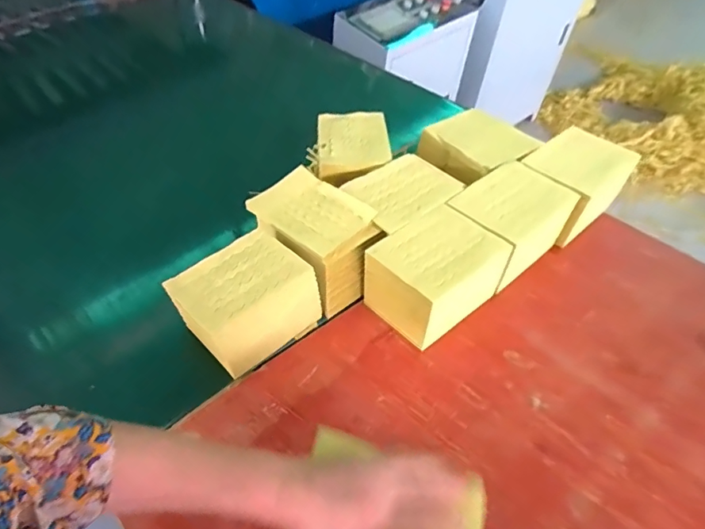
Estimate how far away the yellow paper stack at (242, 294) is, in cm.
63.4
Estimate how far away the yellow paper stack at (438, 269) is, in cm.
65.8
